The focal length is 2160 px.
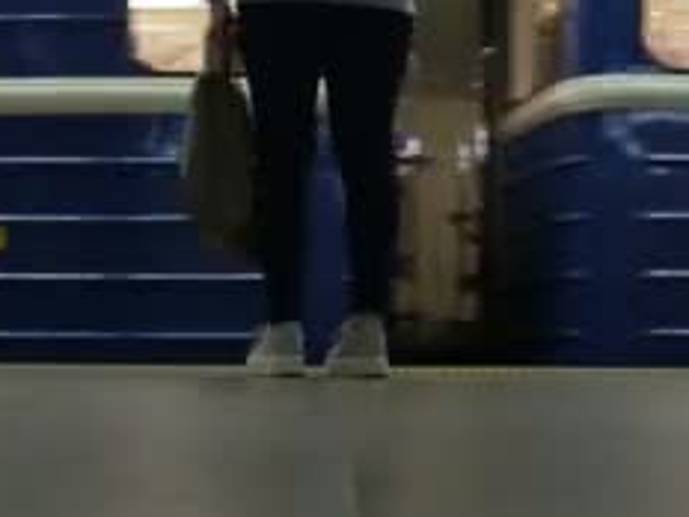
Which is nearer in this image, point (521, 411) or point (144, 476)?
point (144, 476)

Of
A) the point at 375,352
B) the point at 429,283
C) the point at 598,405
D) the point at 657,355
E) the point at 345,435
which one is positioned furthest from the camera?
the point at 429,283

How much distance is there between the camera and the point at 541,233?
635 centimetres

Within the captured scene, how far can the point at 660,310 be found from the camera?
229 inches

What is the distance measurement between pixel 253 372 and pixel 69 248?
1529 millimetres

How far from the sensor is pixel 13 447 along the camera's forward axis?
9.08ft

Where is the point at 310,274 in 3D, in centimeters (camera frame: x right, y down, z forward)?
(-9, 5, 596)

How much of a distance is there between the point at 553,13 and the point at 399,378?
231cm

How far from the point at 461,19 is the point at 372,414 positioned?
6464 millimetres

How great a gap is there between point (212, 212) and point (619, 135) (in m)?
1.56

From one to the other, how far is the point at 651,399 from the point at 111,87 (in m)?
2.57

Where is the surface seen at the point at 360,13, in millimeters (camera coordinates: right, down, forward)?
(34, -515, 4578)

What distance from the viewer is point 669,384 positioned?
14.7 ft

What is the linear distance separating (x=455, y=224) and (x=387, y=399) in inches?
184

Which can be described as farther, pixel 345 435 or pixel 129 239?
pixel 129 239

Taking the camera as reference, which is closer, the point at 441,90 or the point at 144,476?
the point at 144,476

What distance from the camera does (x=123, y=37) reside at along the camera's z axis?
6.12 metres

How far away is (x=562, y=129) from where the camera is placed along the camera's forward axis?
20.2ft

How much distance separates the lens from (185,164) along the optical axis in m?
4.81

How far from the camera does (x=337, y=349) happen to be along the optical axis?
15.2 feet

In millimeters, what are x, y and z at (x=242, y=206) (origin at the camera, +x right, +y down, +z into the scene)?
(-226, -114, 4771)

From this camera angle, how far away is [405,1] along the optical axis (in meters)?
4.63

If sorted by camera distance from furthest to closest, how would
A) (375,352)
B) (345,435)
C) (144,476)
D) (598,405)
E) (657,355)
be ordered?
1. (657,355)
2. (375,352)
3. (598,405)
4. (345,435)
5. (144,476)
